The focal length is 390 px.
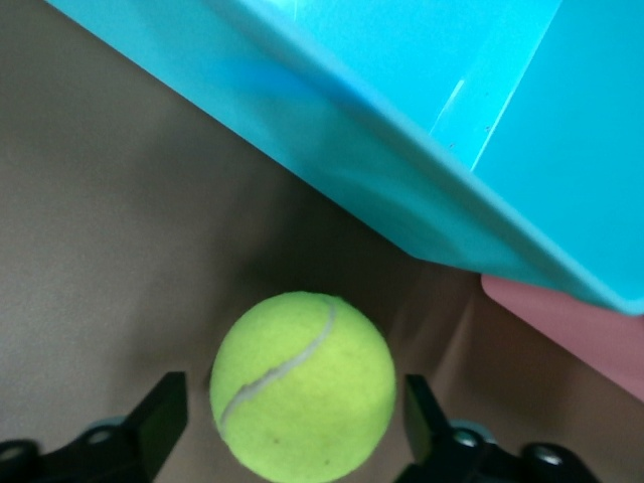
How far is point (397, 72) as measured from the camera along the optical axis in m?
0.203

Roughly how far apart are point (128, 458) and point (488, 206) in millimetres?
107

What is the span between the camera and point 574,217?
0.140m

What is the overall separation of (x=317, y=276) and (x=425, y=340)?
0.224 ft

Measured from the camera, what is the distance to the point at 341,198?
16.8 centimetres

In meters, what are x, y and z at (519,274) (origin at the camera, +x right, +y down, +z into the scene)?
(0.060, 0.010, 0.118)

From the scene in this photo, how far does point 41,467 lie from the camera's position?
0.332 ft

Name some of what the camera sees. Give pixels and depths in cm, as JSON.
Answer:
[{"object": "ball", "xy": [302, 397], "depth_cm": 11.8}]

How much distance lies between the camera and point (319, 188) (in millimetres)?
176

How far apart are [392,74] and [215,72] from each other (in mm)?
118

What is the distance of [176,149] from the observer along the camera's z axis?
16.5cm

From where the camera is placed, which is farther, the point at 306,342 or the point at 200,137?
the point at 200,137

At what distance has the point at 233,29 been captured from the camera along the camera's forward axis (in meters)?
0.080

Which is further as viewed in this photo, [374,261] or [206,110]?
[374,261]

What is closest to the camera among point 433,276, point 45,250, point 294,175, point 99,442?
point 99,442

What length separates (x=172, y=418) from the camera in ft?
0.451

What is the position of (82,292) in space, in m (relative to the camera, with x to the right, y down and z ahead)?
(-0.096, 0.019, 0.152)

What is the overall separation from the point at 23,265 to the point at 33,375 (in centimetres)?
4.2
